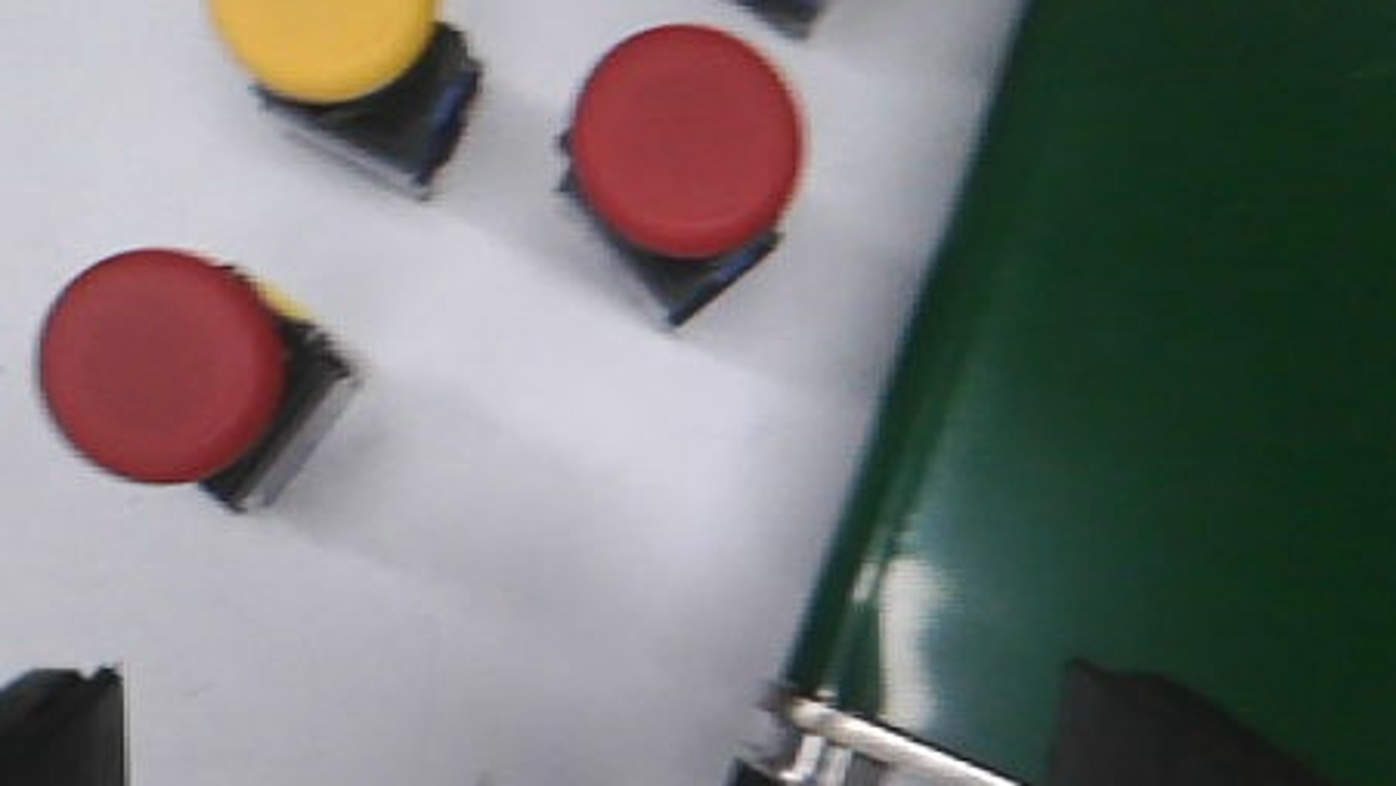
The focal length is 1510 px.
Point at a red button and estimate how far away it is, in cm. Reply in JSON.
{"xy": [165, 348], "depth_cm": 24.0}
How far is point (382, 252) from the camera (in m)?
0.318
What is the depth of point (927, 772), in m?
0.240
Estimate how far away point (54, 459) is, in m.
0.314
